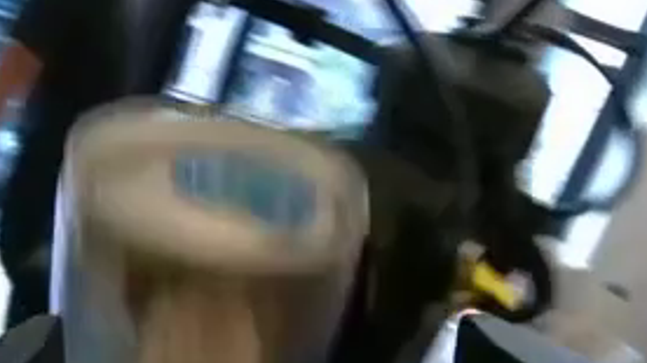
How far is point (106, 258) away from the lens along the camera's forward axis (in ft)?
0.44

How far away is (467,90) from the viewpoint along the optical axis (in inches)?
10.46

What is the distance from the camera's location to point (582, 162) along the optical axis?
11.835 feet

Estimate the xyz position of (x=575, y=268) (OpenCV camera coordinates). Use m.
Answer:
(1.009, 0.363, 3.346)

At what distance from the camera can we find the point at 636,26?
3517 mm

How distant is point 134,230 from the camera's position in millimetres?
133

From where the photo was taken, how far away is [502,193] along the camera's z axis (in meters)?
0.27

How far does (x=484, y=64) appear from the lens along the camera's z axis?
289 millimetres

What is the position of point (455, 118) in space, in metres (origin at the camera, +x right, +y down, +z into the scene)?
(0.042, -0.021, 0.264)

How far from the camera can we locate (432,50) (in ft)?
0.93

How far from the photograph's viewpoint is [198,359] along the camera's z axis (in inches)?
5.58

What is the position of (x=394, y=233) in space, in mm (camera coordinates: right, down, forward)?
(19, 15, 223)
